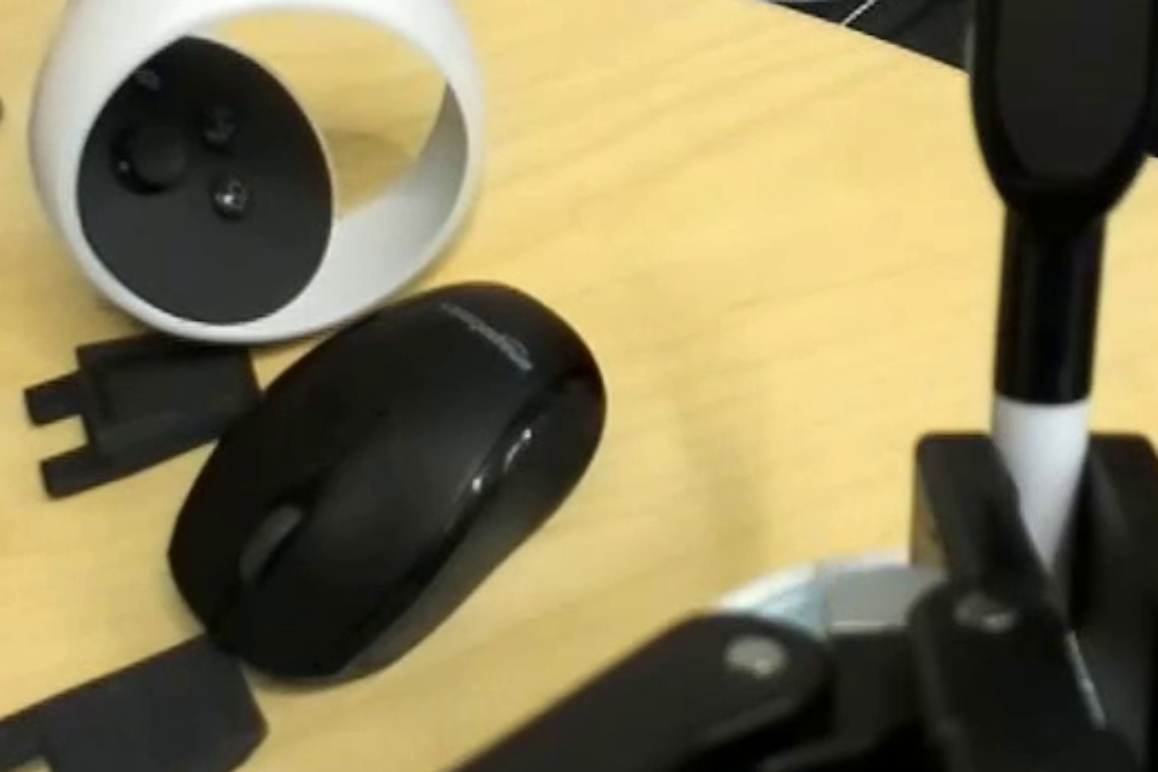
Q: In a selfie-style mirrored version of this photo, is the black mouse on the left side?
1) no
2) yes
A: 1) no
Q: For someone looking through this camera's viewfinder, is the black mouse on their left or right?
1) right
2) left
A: 2) left
